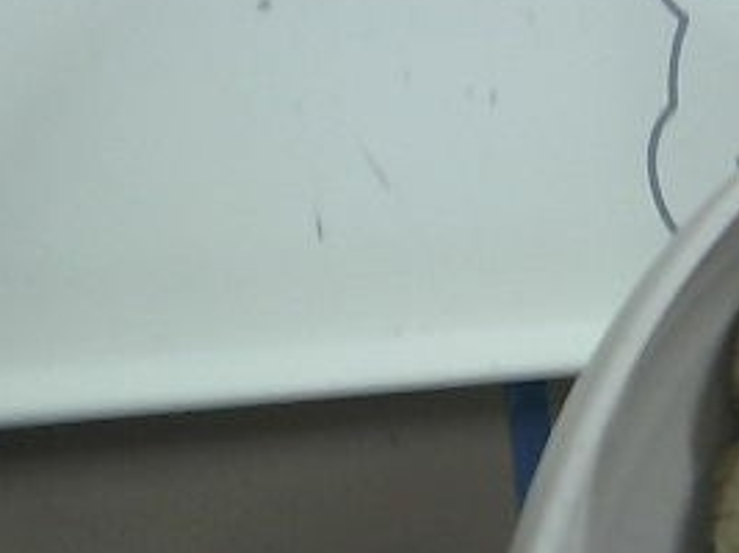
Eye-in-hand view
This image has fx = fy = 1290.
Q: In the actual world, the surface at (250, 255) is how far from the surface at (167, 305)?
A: ~1.9 centimetres
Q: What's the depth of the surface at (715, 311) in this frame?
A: ~18.3 centimetres
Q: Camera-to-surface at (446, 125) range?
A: ~26.6 centimetres
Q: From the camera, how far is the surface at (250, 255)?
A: ~25.2 centimetres
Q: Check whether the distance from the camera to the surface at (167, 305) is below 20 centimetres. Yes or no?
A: no
